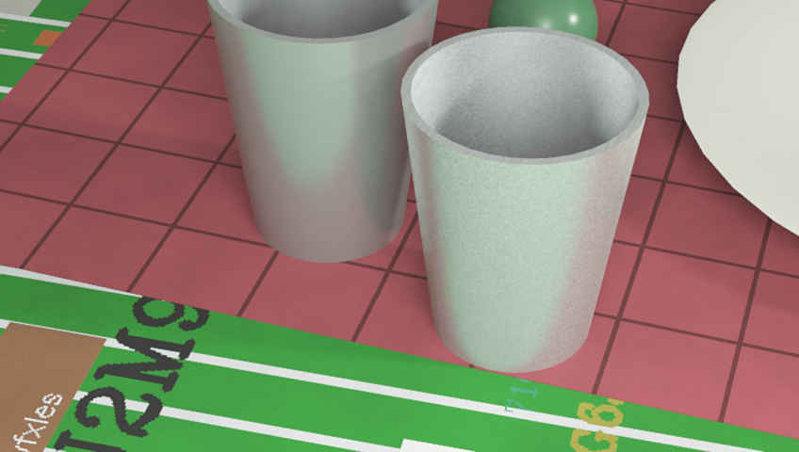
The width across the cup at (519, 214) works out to 6 centimeters.
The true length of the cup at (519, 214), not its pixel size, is 11 centimeters.
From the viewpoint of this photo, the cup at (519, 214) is 50 centimeters away.
